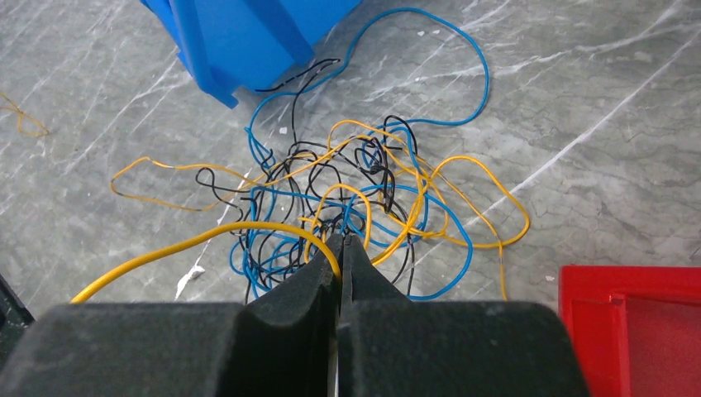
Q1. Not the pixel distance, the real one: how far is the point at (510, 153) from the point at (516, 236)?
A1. About 5.0 cm.

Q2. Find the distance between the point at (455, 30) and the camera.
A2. About 23.7 cm.

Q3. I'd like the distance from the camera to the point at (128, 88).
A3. About 34.7 cm.

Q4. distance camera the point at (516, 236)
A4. About 20.2 cm.

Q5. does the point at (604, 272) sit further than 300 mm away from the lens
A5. Nope.

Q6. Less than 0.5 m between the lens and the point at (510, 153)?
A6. Yep.

